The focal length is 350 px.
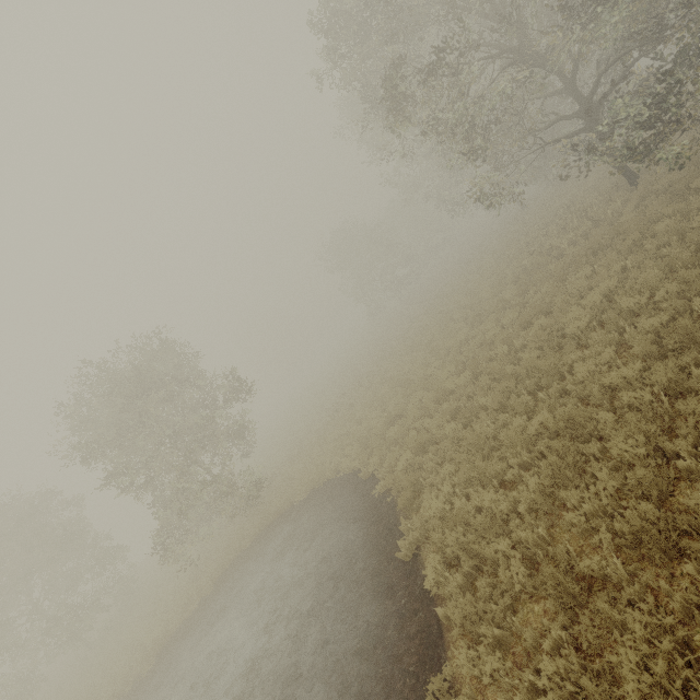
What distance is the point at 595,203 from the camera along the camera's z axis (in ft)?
52.7

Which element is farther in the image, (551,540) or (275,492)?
(275,492)

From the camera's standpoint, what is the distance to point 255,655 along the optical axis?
9.38 m

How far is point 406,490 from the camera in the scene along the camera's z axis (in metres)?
9.57

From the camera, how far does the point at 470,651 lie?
15.6 feet

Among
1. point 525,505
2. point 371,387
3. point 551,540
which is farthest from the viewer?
point 371,387

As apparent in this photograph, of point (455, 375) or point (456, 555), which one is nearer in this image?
point (456, 555)

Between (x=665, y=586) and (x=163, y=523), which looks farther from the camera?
(x=163, y=523)

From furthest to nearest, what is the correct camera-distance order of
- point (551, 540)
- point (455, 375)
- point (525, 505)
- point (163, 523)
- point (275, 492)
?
point (275, 492)
point (163, 523)
point (455, 375)
point (525, 505)
point (551, 540)

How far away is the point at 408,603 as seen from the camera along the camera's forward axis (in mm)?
6863

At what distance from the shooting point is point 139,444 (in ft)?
51.0

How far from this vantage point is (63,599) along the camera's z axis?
19328 mm

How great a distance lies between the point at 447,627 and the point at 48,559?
78.4 feet

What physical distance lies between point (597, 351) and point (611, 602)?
5584 millimetres

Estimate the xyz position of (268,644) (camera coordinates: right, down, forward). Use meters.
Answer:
(-2.17, 7.86, 9.33)

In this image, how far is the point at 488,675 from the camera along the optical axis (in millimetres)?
4484

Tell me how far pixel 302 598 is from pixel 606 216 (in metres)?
17.5

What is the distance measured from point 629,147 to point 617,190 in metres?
5.55

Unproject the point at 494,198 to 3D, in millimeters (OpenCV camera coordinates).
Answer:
(6059, -6333, 14633)

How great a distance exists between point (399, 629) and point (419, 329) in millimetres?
19642
